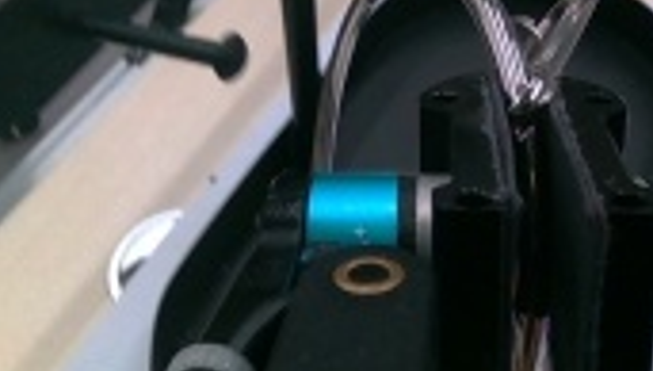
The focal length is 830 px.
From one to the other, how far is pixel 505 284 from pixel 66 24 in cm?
11.4

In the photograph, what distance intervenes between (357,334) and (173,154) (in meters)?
0.35

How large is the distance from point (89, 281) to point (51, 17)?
0.725ft

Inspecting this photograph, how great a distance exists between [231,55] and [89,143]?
0.28m

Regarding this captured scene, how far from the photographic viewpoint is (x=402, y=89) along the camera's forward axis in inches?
15.27

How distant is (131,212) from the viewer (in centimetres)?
38.6

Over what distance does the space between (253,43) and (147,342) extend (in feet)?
0.59

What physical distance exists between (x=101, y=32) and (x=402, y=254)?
4.25 inches

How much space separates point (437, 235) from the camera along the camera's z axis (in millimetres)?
83

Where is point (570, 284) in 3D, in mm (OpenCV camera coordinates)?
(25, 10, 84)

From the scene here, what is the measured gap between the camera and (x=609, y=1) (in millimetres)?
383

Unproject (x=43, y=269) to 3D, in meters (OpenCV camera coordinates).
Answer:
(-0.118, 0.034, 0.374)

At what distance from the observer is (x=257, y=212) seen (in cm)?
33.6

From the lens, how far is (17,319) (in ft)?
1.18

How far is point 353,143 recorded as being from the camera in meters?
0.37

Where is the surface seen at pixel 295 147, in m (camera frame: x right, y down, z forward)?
(-0.011, -0.016, 0.343)

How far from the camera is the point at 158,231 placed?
378mm

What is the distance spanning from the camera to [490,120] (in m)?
0.10
